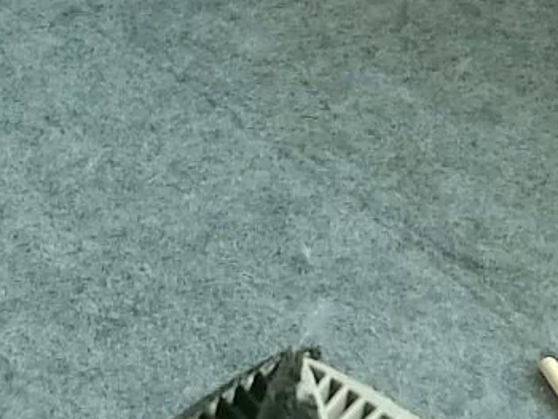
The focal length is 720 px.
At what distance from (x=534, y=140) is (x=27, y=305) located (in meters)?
0.192

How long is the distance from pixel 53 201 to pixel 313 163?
95 millimetres

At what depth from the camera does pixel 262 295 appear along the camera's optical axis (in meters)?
0.240

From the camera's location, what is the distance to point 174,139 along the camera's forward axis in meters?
0.278

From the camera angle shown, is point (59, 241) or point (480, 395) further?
point (59, 241)

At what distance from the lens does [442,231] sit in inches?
9.90

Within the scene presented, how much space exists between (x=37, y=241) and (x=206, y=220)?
5.8 centimetres

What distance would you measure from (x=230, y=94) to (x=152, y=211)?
6.0cm

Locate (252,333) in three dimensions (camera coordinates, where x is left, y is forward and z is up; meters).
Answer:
(0.009, 0.233, -0.040)

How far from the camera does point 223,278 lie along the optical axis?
0.802ft

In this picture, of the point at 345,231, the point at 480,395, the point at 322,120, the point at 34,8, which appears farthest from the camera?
the point at 34,8

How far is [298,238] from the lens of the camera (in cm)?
25.2

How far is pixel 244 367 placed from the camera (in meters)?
0.226

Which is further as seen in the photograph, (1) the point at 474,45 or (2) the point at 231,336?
(1) the point at 474,45

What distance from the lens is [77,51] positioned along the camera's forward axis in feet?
1.000

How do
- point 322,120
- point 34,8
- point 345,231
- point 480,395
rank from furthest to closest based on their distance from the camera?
1. point 34,8
2. point 322,120
3. point 345,231
4. point 480,395

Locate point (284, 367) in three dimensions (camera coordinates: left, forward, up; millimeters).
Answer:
(-1, 134, -30)

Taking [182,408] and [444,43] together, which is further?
[444,43]

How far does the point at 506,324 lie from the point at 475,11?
0.147 m

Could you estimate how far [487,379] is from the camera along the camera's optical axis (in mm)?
221

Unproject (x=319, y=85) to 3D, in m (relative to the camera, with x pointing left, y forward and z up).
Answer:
(-0.016, 0.292, 0.049)

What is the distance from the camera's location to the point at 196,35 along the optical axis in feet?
1.012

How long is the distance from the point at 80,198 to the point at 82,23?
8.9 cm
